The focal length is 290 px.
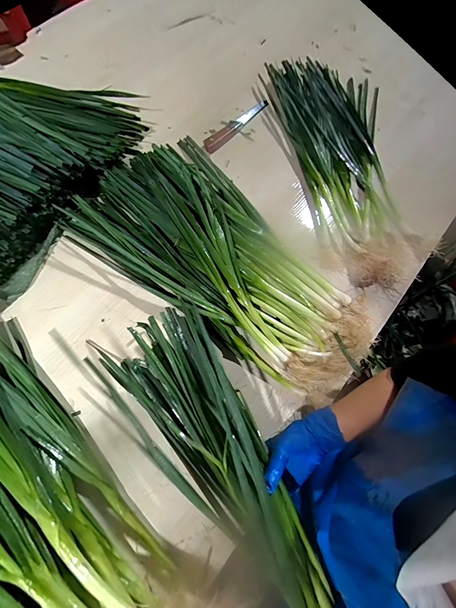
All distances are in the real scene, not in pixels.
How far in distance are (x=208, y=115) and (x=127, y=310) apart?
550 mm

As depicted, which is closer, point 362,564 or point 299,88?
point 362,564

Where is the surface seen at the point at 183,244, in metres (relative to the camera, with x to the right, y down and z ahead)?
(-0.088, -0.118, 0.580)

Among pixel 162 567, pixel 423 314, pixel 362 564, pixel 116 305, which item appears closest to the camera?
pixel 362 564

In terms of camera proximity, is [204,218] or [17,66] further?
[17,66]

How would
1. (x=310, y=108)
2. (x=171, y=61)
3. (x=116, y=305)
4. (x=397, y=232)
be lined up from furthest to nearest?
(x=171, y=61), (x=310, y=108), (x=397, y=232), (x=116, y=305)

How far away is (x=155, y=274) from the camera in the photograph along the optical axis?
0.545 meters

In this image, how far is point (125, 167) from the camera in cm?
63.4

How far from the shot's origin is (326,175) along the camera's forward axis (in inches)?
26.48

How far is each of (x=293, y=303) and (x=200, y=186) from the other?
1.031ft

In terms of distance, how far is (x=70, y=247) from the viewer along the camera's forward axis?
0.589m

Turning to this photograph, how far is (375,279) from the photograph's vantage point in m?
0.610

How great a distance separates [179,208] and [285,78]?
528mm

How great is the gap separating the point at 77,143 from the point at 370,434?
732 mm

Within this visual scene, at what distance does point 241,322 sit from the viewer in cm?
53.3

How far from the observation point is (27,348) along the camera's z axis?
20.27 inches

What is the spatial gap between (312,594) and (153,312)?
0.461 metres

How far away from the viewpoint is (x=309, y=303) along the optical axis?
556 mm

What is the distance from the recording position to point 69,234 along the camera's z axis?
1.952 feet

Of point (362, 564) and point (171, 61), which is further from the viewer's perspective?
point (171, 61)

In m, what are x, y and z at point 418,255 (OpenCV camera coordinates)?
(0.419, -0.107, 0.640)

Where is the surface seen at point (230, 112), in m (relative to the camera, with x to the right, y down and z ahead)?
(0.006, -0.494, 0.750)

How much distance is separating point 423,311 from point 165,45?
1.246 meters
